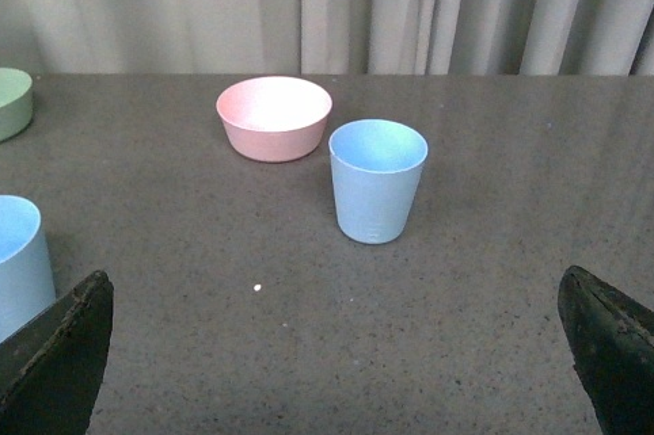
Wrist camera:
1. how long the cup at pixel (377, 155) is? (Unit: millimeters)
103 mm.
